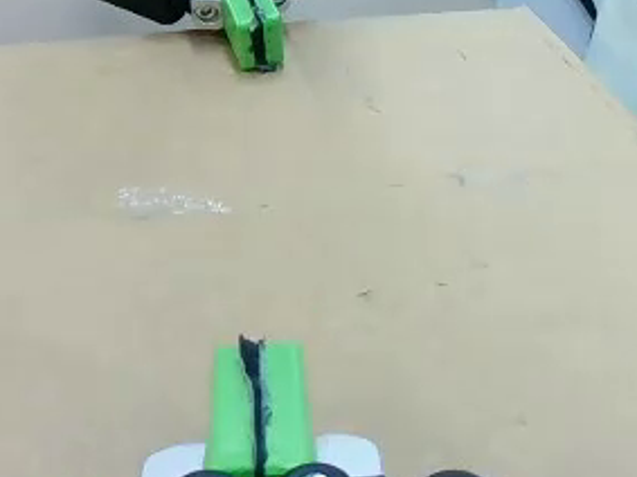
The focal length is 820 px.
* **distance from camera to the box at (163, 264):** 20.5 cm
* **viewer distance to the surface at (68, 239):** 21.2 cm
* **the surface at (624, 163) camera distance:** 24.6 cm
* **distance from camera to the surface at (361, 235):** 21.8 cm
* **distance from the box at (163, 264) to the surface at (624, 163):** 14.6 cm
